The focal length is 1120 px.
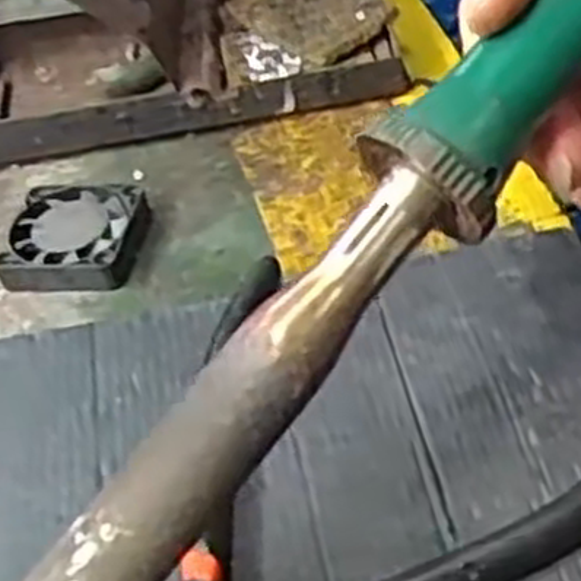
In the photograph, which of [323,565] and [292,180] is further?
[292,180]

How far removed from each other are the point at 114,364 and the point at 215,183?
0.292 ft

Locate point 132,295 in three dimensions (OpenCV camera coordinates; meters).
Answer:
(-0.048, 0.001, 0.352)

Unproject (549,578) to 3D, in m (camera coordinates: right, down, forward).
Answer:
(0.060, 0.066, 0.257)

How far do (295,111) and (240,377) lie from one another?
206mm

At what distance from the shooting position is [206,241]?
369 mm

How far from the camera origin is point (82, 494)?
0.29m

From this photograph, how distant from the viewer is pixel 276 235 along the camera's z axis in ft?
1.20

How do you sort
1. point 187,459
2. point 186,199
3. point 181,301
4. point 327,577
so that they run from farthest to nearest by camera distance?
point 186,199 > point 181,301 > point 327,577 > point 187,459

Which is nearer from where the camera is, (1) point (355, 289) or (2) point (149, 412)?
(1) point (355, 289)

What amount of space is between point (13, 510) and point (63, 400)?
3.8 centimetres

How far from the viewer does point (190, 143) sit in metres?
0.41

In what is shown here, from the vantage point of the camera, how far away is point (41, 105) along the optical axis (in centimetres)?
43.9

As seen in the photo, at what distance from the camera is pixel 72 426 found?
313 mm

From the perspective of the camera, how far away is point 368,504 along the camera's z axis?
28.0 cm

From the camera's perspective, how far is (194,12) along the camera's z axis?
0.42m

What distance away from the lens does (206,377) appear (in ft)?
0.71

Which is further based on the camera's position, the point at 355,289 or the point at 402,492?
the point at 402,492

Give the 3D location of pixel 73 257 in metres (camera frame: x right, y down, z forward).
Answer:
(-0.067, -0.010, 0.357)

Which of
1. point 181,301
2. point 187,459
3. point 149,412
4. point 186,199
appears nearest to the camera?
point 187,459

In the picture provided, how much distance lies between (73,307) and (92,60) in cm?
13.9

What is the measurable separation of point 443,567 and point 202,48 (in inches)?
8.81

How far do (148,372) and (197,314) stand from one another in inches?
0.98
